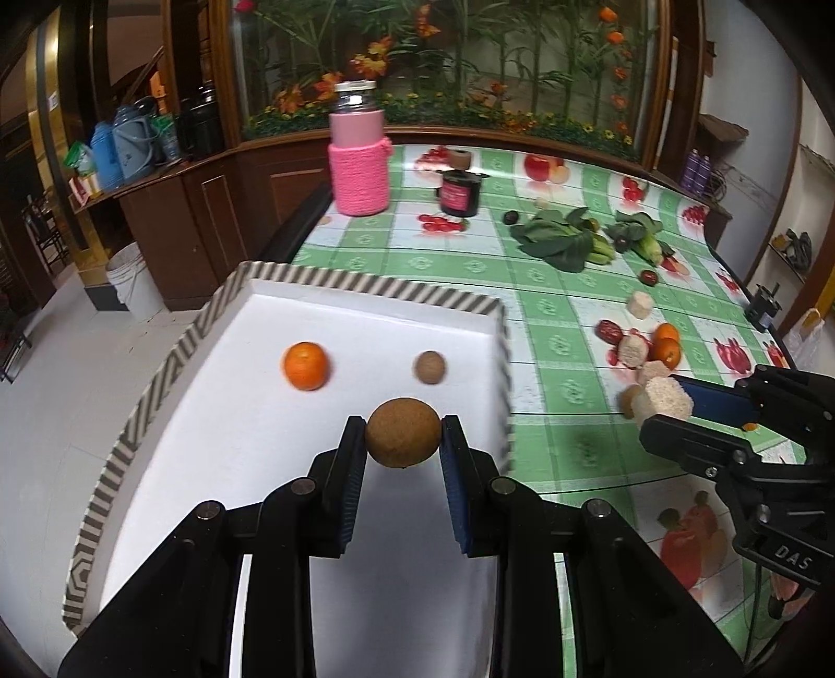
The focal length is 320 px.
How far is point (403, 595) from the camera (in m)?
0.127
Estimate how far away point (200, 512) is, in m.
0.061
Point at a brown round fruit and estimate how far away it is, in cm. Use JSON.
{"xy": [404, 429], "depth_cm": 10.4}
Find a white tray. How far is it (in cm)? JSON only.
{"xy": [401, 606], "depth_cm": 12.3}
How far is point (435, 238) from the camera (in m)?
0.369
